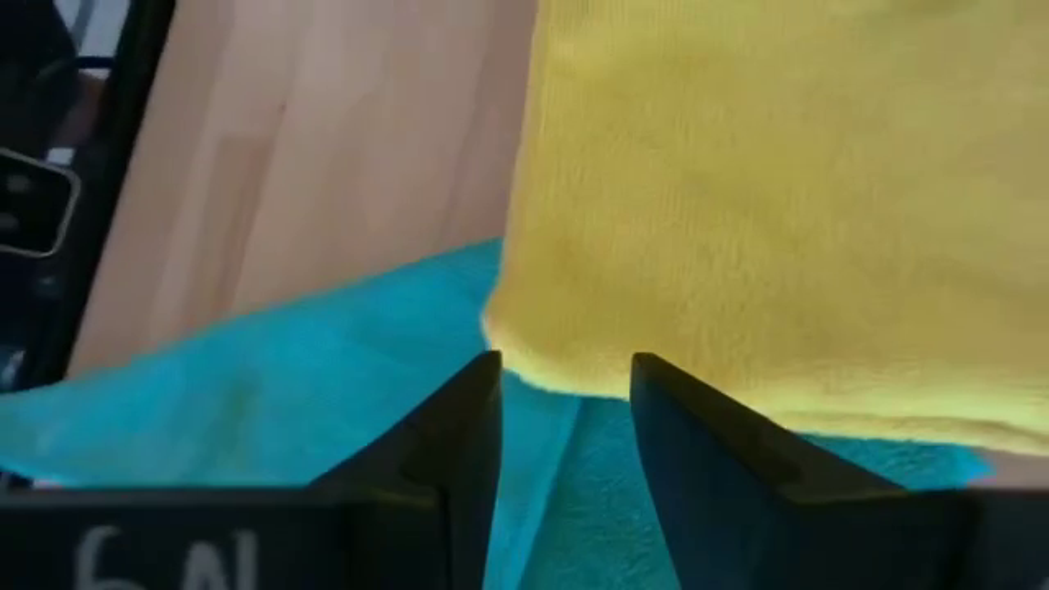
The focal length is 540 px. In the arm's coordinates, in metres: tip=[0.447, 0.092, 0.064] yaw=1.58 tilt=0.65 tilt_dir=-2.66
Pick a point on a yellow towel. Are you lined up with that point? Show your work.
Yellow towel: at (777, 230)
Where the gripper would land, going straight down: (618, 391)
Error right in the image ≈ 0.048 m
Error up in the image ≈ 0.048 m
Image right, in the arm's axes = (cos(yaw), sin(yaw)) = (cos(1.58), sin(1.58)) = (-0.009, 1.000)
Image up, in the arm's axes = (-sin(yaw), cos(yaw)) = (-1.000, -0.009)
Move = error right × image right + error up × image up = 0.048 × (-0.009, 1.000) + 0.048 × (-1.000, -0.009) = (-0.048, 0.048) m
Goal = tip + move = (0.447, 0.092) + (-0.048, 0.048) = (0.399, 0.140) m
Distance to move = √((-0.048)² + 0.048²) = 0.068 m
Lined up (within 0.02 m)? 0.068 ≥ 0.02, so no
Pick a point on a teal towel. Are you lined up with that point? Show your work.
Teal towel: at (253, 403)
Where the gripper would land, going straight down: (618, 391)
Error right in the image ≈ -0.146 m
Error up in the image ≈ -0.004 m
Image right, in the arm's axes = (cos(yaw), sin(yaw)) = (cos(1.58), sin(1.58)) = (-0.009, 1.000)
Image up, in the arm's axes = (-sin(yaw), cos(yaw)) = (-1.000, -0.009)
Move = error right × image right + error up × image up = -0.146 × (-0.009, 1.000) + (-0.004) × (-1.000, -0.009) = (0.005, -0.146) m
Goal = tip + move = (0.447, 0.092) + (0.005, -0.146) = (0.452, -0.054) m
Distance to move = √(0.005² + (-0.146)²) = 0.146 m
Lined up (within 0.02 m)? 0.146 ≥ 0.02, so no
